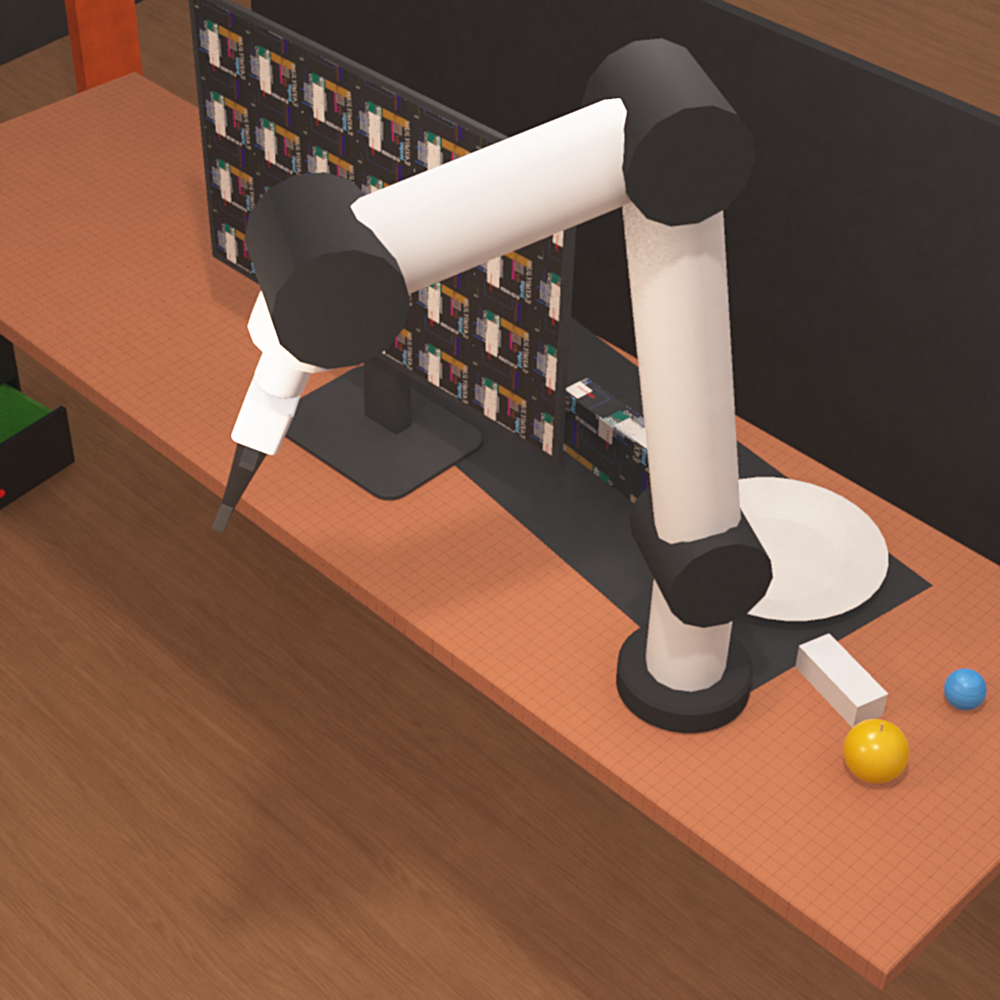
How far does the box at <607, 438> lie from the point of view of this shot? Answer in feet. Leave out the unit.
6.9
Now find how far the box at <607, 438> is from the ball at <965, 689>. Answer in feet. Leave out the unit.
1.7
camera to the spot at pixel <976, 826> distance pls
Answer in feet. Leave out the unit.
5.8
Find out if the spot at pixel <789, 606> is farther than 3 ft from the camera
yes
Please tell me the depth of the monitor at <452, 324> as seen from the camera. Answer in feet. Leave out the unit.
6.5
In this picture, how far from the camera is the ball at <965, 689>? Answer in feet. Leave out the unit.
6.1
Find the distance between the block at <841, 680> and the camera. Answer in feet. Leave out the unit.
6.1
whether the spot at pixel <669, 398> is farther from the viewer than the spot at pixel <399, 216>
yes
